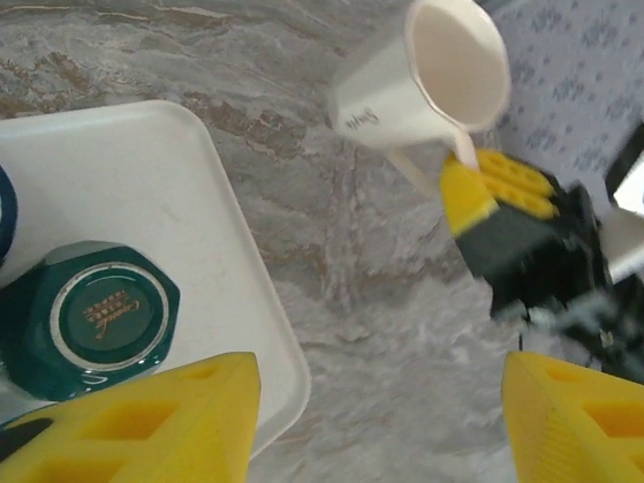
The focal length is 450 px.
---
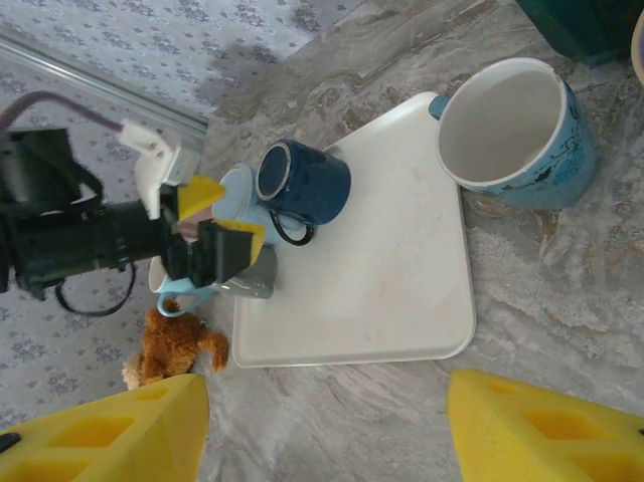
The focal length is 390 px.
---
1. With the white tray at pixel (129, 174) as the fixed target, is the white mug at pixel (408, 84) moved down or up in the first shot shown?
Down
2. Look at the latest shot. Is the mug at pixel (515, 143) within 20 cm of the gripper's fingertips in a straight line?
No
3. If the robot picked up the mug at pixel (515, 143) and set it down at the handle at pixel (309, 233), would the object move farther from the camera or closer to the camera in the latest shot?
Farther
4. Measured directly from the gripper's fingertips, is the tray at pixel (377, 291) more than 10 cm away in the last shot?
Yes
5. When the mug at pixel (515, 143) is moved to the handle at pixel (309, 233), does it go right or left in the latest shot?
Left
